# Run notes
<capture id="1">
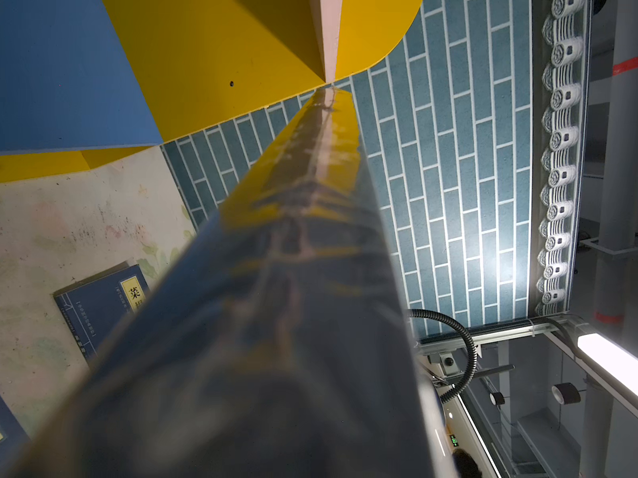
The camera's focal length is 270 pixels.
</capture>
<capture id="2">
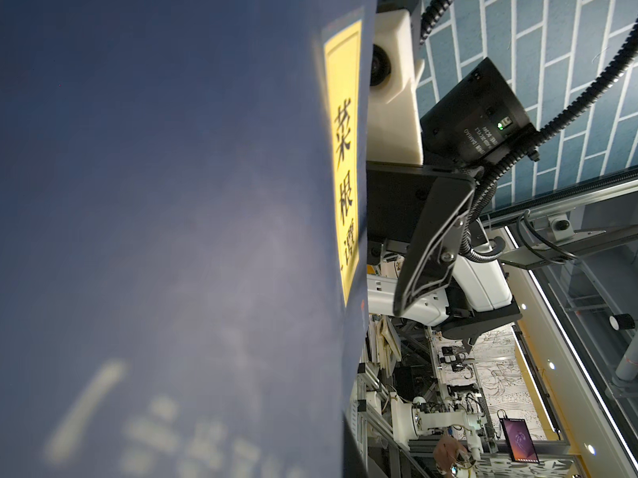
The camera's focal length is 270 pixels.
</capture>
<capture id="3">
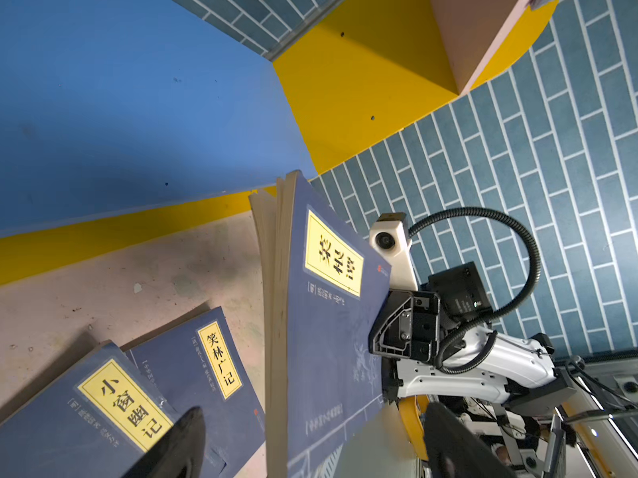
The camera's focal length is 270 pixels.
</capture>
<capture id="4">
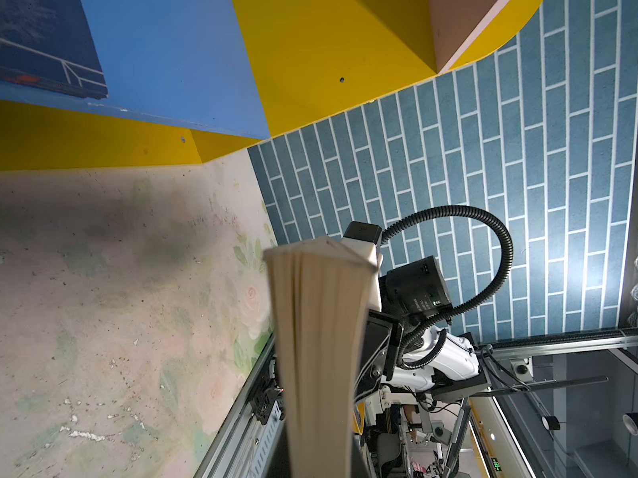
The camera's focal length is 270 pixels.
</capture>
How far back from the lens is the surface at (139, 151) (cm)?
35.0 cm
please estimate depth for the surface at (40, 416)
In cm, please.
20.0 cm
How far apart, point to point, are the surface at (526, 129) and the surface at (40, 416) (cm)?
87.8 cm
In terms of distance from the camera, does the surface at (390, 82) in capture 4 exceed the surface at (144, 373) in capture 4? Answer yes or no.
yes
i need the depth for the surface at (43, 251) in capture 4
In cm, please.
23.4 cm
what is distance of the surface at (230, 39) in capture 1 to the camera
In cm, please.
36.0 cm
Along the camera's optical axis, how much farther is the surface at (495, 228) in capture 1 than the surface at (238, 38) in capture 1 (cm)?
34.3 cm
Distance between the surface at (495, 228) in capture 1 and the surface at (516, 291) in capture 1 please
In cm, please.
19.9 cm
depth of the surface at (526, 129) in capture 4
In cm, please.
62.3 cm
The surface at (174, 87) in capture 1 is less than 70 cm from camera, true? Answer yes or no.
yes
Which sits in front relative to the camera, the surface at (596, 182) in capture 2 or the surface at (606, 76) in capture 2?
the surface at (606, 76) in capture 2
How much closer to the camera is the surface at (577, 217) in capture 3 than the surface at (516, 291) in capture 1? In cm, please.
12.8 cm
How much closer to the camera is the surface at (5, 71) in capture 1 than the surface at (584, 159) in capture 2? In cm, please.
36.8 cm
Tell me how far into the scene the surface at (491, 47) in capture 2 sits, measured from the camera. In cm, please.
48.3 cm
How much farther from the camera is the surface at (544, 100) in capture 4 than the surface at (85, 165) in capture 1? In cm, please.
18.3 cm
